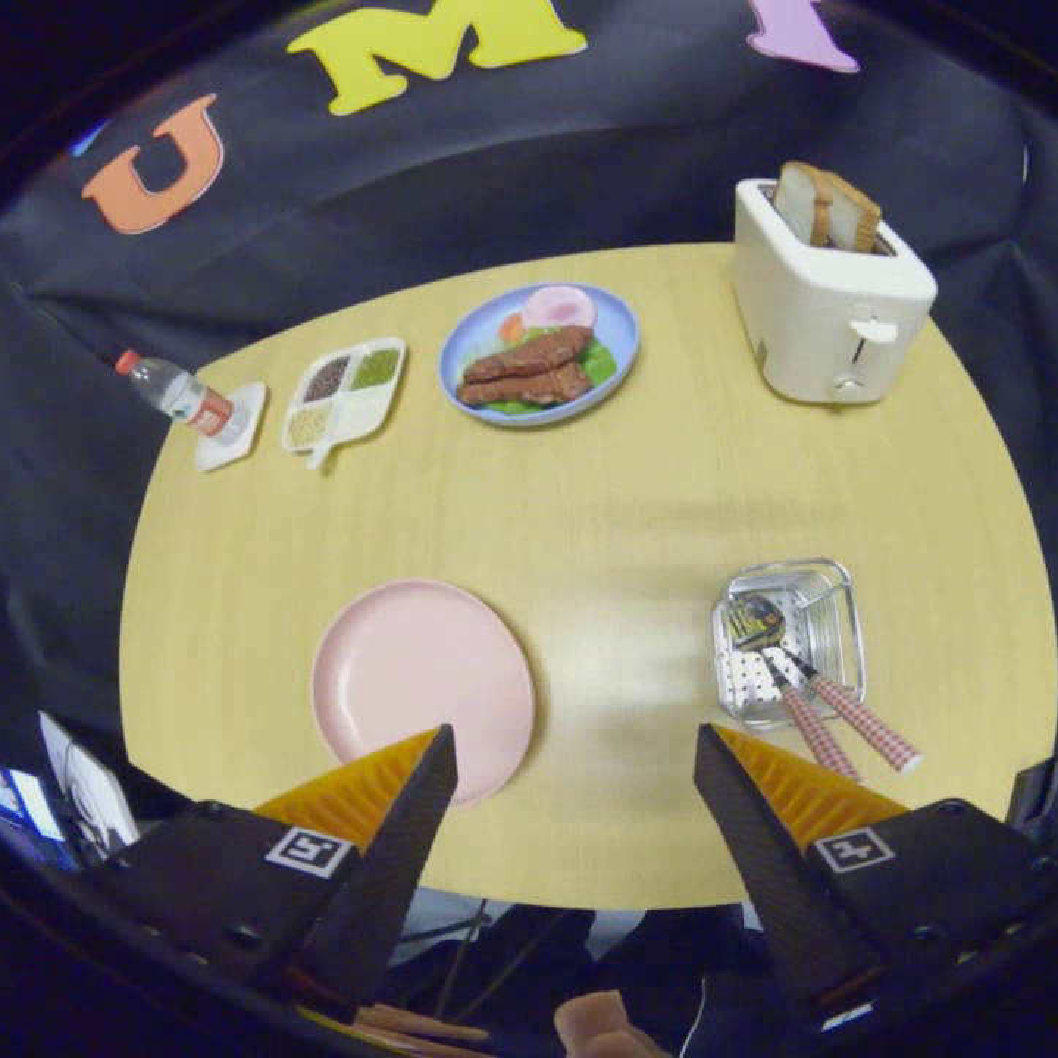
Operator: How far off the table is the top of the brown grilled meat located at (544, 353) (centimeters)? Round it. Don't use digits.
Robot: Four centimetres
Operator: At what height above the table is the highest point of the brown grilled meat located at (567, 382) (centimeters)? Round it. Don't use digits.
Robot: Four centimetres
